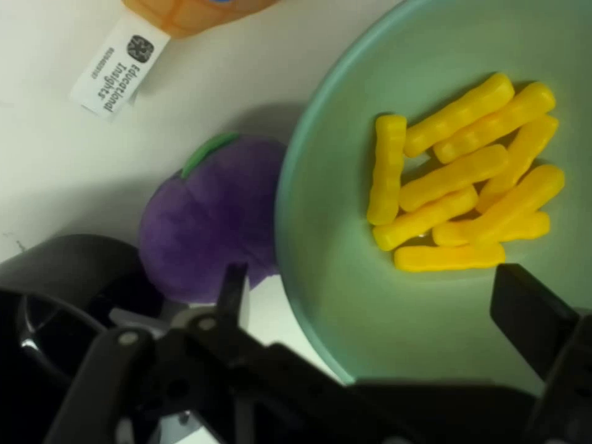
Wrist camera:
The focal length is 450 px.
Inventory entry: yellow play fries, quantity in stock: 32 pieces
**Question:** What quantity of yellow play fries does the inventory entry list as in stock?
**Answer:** The inventory entry lists 32 pieces in stock.

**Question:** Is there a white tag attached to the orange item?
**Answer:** Yes, a white tag is attached to the orange item.

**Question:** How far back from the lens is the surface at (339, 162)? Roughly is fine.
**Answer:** Along the camera's viewing axis, the surface at (339, 162) is 21 centimeters out.

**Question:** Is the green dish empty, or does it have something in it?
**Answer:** It has something in it

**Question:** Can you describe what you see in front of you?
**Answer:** A pale green round dish holds a pile of yellow stick-shaped pieces. Beside it on a white surface are a purple plush toy with a green stem, part of an orange plush toy with a white tag, and a shiny black object. Parts of your dark gripper show along the bottom of the view.

